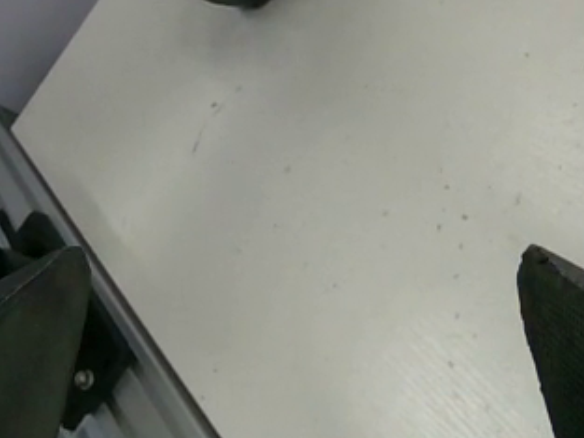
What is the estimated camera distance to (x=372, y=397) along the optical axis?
0.391m

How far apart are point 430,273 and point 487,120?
0.294ft

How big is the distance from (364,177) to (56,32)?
18.22 inches

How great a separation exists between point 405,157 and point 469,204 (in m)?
0.053

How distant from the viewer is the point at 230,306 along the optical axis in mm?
474

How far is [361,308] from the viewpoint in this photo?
0.412m

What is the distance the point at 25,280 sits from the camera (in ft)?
0.393

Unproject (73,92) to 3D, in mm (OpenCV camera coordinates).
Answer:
(-206, -120, 689)

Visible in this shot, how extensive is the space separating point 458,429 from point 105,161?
380mm

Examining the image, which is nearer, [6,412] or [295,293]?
[6,412]

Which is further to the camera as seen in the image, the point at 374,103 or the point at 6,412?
the point at 374,103

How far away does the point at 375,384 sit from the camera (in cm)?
39.2

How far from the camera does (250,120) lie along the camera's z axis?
519 mm

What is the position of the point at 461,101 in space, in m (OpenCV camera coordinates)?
(0.097, -0.067, 0.412)

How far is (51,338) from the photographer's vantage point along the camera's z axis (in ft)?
0.422

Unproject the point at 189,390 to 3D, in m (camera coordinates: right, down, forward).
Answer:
(-0.064, 0.107, 0.473)

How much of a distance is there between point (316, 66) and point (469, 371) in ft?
0.765

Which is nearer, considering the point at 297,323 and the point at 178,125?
the point at 297,323

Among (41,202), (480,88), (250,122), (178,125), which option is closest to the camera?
(480,88)

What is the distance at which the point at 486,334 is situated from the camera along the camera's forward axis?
0.362m

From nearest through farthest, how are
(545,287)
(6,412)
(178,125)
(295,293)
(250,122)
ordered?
(6,412) < (545,287) < (295,293) < (250,122) < (178,125)

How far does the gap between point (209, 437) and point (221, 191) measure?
16.3cm

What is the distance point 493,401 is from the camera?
350 millimetres
